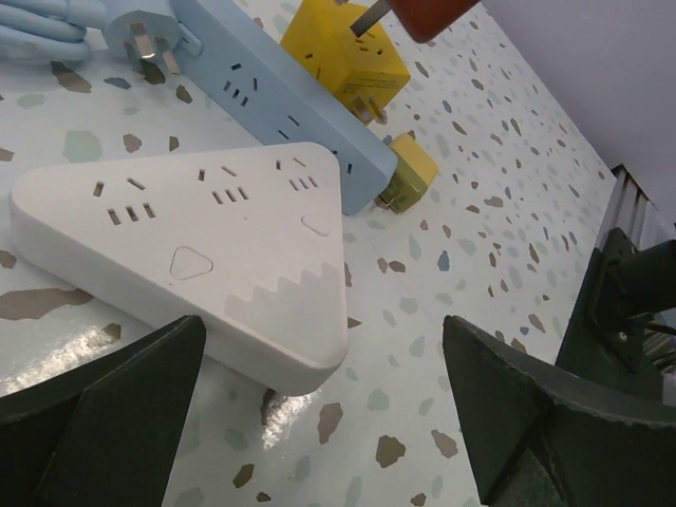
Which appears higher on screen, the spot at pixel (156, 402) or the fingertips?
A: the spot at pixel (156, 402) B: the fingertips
B
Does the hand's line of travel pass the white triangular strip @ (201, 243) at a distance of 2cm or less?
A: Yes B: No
B
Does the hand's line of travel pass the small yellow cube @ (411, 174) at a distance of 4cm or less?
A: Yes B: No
B
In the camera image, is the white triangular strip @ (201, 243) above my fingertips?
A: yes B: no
A
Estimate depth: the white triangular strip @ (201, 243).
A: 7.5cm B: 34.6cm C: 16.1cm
C
